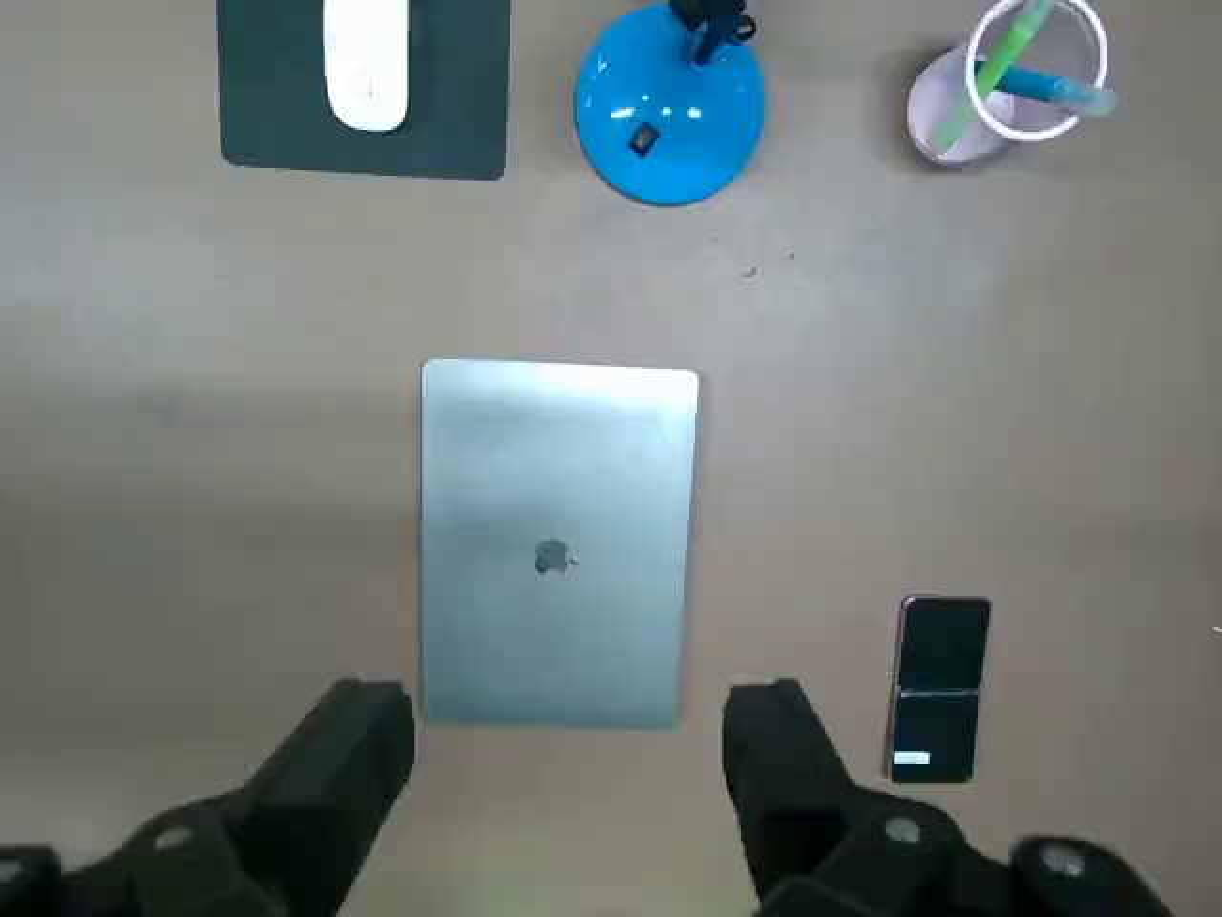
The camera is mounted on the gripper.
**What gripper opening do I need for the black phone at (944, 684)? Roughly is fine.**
Just about 75 mm.

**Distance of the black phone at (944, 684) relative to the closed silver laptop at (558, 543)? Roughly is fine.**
Approximately 350 mm.

